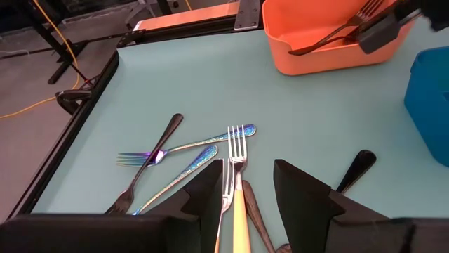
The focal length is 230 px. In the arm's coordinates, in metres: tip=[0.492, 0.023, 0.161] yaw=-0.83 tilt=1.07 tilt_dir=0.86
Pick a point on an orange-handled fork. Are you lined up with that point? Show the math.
Orange-handled fork: pixel (238, 176)
Spot straight below the gripper: (273, 250)
Offset right in the picture: about -0.032 m
Offset up in the picture: about 0.085 m
Picture right, in the arm's axes = (cos(yaw), sin(yaw)) = (cos(-0.83), sin(-0.83)) = (0.675, -0.738)
Picture up, in the arm's axes = (-sin(yaw), cos(yaw)) = (0.738, 0.675)
Move = offset right * picture right + offset up * picture up = -0.032 * (0.675, -0.738) + 0.085 * (0.738, 0.675) = (0.041, 0.081) m
Target = tip + move = (0.492, 0.023) + (0.041, 0.081) = (0.533, 0.104) m
Length of the move = sqrt(0.041^2 + 0.081^2) = 0.091 m
Lined up (within 0.02 m)? 0.091 >= 0.02, so no
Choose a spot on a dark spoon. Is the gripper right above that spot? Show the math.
Dark spoon: pixel (151, 158)
Spot straight below the gripper: (273, 250)
Offset right in the picture: about -0.161 m
Offset up in the picture: about 0.129 m
Picture right, in the arm's axes = (cos(yaw), sin(yaw)) = (cos(-0.83), sin(-0.83)) = (0.675, -0.738)
Picture up, in the arm's axes = (-sin(yaw), cos(yaw)) = (0.738, 0.675)
Move = offset right * picture right + offset up * picture up = -0.161 * (0.675, -0.738) + 0.129 * (0.738, 0.675) = (-0.013, 0.206) m
Target = tip + move = (0.492, 0.023) + (-0.013, 0.206) = (0.479, 0.229) m
Length of the move = sqrt((-0.013)^2 + 0.206^2) = 0.206 m
Lined up (within 0.02 m)? 0.206 >= 0.02, so no
